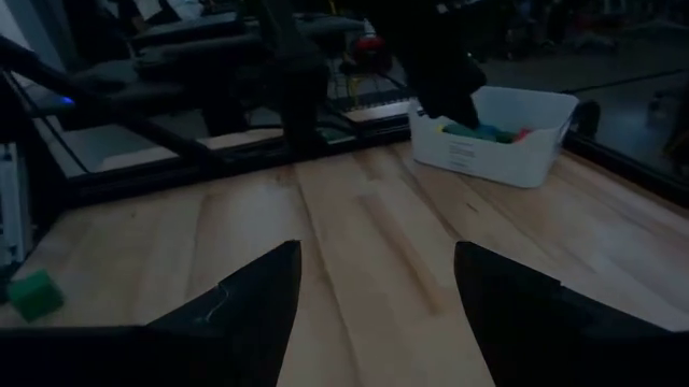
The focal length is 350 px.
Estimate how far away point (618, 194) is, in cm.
40.7
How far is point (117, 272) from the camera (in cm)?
37.4
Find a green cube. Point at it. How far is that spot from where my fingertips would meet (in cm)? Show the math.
Where the fingertips would meet: at (381, 254), depth ≈ 10.9 cm
Green cube: at (32, 294), depth ≈ 32.0 cm
Forward = object depth − fingertip depth = 32.0 − 10.9 = 21.1 cm
Right of the fingertips ≈ -30.2 cm
Down from the fingertips ≈ 7.3 cm
Total distance = √(forward² + right² + down²) = √(21.1² + (-30.2)² + 7.3²) = 37.6 cm
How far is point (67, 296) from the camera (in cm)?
35.1
